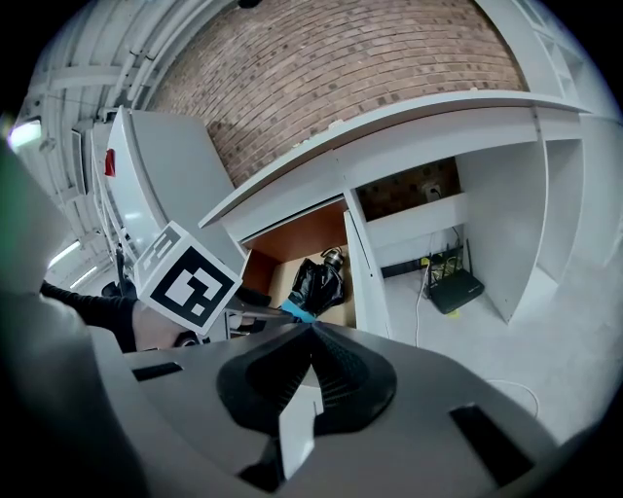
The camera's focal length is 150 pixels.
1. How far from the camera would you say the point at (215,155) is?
710 millimetres.
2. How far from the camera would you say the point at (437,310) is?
517 millimetres.
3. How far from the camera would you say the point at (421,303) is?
593 millimetres.
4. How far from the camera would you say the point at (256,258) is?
393 millimetres.
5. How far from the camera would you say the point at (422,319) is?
531 millimetres.
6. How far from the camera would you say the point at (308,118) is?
602 millimetres.
